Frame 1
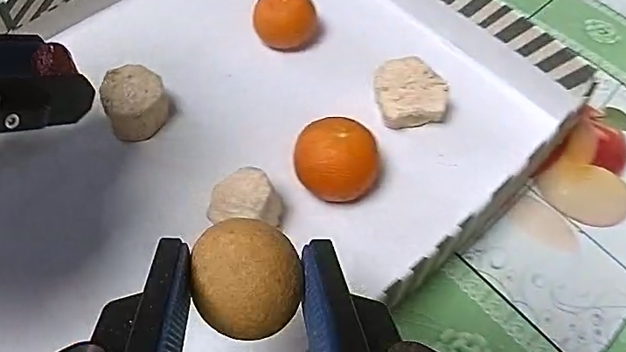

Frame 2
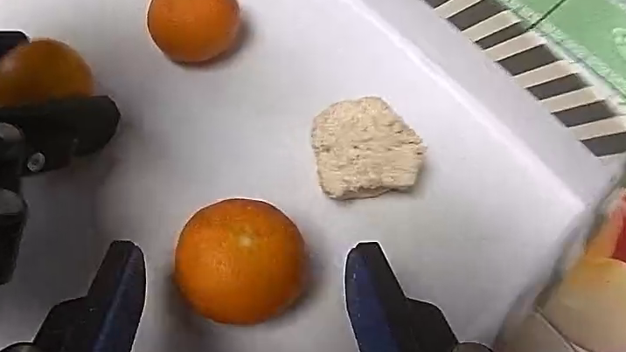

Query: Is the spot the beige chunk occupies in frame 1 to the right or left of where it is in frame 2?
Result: Left
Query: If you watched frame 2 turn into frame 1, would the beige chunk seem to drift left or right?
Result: Left
